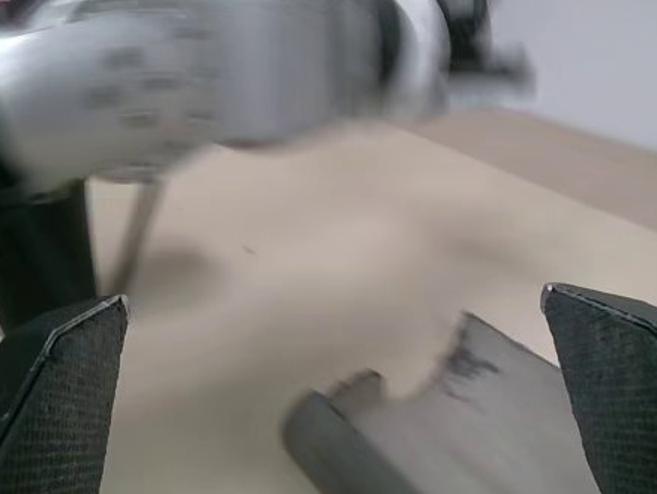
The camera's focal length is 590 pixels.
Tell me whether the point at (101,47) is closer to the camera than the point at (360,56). yes
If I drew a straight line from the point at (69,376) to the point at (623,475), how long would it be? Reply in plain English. 0.074 m or so.
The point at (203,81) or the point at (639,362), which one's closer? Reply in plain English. Going with the point at (639,362).
